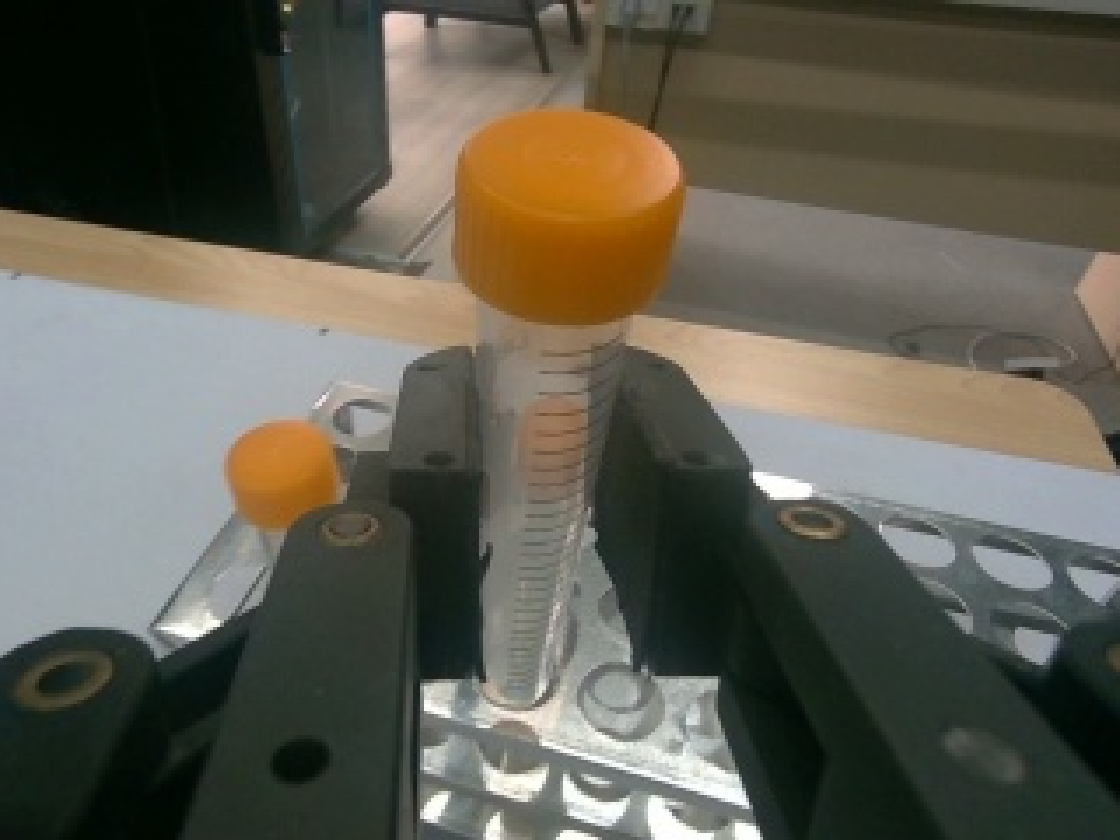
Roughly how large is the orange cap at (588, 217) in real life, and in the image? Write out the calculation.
True size ≈ 1.8 cm
Edge pixels: (456, 217), (677, 217)
Apparent size = 677 - 456 = 221 px
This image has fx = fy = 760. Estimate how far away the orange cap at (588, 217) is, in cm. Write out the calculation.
Distance = focal length * true size / apparent size = 760 * 1.8 / 221 = 6.2 cm
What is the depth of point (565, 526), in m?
0.09
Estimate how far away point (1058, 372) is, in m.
1.59
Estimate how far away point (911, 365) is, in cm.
42.9
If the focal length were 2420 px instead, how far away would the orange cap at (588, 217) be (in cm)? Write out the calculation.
Distance = focal length * true size / apparent size = 2420 * 1.8 / 221 = 19.7 cm
